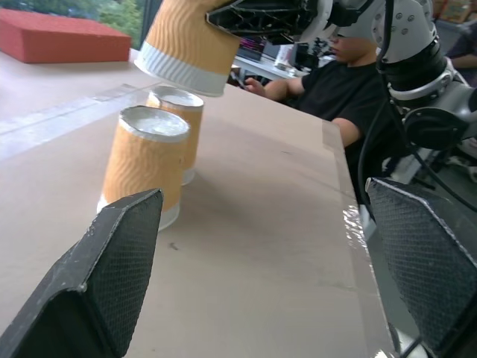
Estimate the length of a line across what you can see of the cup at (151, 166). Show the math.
Actual size ≈ 5.5 cm
Edges: (109, 157), (181, 174)
Size in pixels = √((181 − 109)² + (174 − 157)²) = 74 px
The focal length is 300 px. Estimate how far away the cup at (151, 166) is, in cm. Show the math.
Depth = focal length × actual size / size in pixels = 300 × 5.5 / 74 = 22.3 cm
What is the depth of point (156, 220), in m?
0.096
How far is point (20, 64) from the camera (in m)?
0.443
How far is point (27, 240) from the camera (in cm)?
19.0
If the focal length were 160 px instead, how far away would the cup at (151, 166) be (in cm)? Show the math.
Depth = focal length × actual size / size in pixels = 160 × 5.5 / 74 = 11.9 cm
